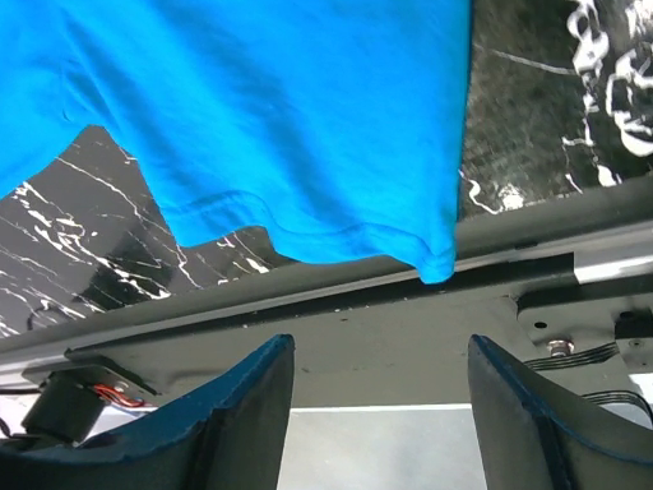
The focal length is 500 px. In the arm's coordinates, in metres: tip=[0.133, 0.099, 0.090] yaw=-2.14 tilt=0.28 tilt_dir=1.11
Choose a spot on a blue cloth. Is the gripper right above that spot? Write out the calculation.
Blue cloth: at (291, 103)
Spot straight below the gripper: (433, 182)
Error right in the image ≈ -0.055 m
Error up in the image ≈ 0.025 m
Image right, in the arm's axes = (cos(yaw), sin(yaw)) = (cos(-2.14), sin(-2.14)) = (-0.539, -0.842)
Image up, in the arm's axes = (-sin(yaw), cos(yaw)) = (0.842, -0.539)
Move = error right × image right + error up × image up = -0.055 × (-0.539, -0.842) + 0.025 × (0.842, -0.539) = (0.051, 0.033) m
New position = tip + move = (0.133, 0.099) + (0.051, 0.033) = (0.184, 0.132) m
Length of the move = √(0.051² + 0.033²) = 0.061 m
Lined up (within 0.02 m)? 0.061 ≥ 0.02, so no
